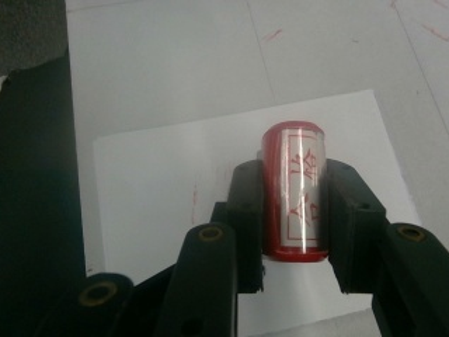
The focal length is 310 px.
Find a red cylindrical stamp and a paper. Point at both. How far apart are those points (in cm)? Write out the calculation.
Red cylindrical stamp: at (295, 233), depth ≈ 8.8 cm
Paper: at (164, 166), depth ≈ 15.3 cm
Offset across the image ≈ 6.2 cm
Depth offset = 15.3 − 8.8 = 6.5 cm
Distance = √(offset across the image² + depth offset²) = √(6.2² + 6.5²) = 9.0 cm
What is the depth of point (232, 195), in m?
0.08
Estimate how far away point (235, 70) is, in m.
0.17
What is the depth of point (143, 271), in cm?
13.8
